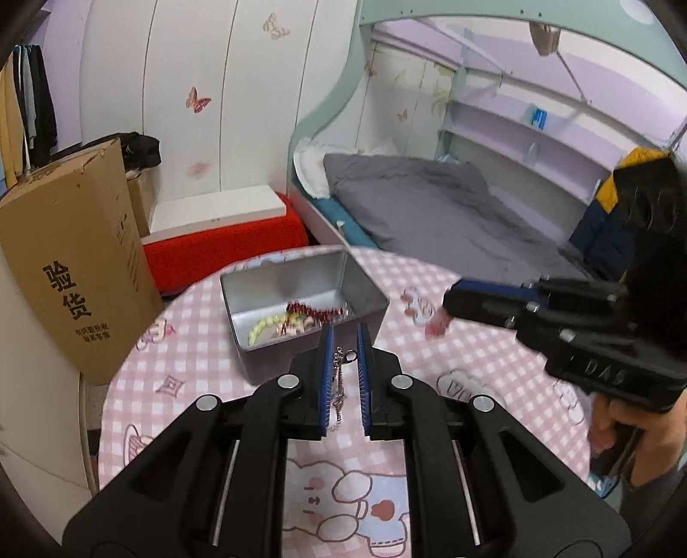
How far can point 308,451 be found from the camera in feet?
0.592

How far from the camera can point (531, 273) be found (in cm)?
81.5

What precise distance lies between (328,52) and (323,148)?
551 mm

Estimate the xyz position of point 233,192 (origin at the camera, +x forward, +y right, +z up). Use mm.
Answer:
(1244, -575, 370)

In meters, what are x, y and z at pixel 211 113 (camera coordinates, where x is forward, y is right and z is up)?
(0.986, -0.629, 0.708)

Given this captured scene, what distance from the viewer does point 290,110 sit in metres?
1.175

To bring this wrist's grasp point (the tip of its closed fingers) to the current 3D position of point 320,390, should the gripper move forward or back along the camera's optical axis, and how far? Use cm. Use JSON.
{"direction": "back", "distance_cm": 5.3}

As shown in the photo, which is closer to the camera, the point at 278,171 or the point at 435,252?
the point at 435,252

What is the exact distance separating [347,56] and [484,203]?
3.546 feet

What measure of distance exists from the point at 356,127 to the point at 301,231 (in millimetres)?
722

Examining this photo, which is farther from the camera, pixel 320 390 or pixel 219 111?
pixel 219 111

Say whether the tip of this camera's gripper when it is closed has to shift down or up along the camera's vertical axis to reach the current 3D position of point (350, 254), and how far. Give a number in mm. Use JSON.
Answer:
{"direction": "up", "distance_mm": 45}

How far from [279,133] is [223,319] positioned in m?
1.227

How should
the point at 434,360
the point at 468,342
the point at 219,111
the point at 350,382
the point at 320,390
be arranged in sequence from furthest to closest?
the point at 219,111, the point at 468,342, the point at 434,360, the point at 350,382, the point at 320,390

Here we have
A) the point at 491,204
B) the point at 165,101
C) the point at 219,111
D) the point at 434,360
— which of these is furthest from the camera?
the point at 491,204

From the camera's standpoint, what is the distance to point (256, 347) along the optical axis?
185mm

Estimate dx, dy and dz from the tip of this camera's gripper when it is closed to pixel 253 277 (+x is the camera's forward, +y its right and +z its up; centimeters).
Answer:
(12.9, -9.4, 2.1)

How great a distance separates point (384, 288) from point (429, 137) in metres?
1.735

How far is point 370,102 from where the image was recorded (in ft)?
4.417

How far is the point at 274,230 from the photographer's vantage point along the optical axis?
3.807 ft

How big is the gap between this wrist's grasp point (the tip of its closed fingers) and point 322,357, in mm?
38

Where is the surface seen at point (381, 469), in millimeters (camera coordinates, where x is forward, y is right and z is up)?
(173, 30, -173)

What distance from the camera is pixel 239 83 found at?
96.2cm

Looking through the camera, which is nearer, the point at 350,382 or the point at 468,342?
the point at 350,382

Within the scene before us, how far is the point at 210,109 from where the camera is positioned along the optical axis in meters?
0.972

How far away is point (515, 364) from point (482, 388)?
0.242ft

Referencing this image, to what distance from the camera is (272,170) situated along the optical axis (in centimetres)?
134.5
